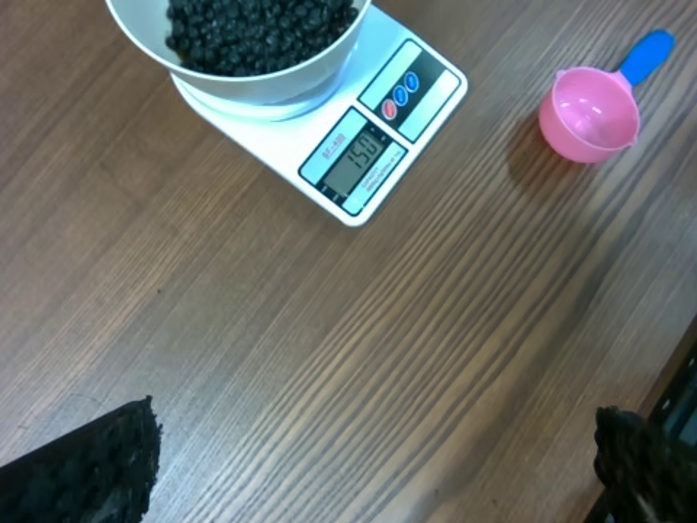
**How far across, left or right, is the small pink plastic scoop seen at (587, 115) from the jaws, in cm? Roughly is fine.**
16 cm right

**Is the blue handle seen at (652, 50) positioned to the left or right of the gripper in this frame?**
Right

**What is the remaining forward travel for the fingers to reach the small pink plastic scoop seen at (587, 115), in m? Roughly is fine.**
Around 0.32 m

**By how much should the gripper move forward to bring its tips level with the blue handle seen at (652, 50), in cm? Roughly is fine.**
Around 34 cm

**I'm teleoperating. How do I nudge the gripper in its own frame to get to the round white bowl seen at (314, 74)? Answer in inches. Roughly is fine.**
2 in left, 2 in up, 10 in forward

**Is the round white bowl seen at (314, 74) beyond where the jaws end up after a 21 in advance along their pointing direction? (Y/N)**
N

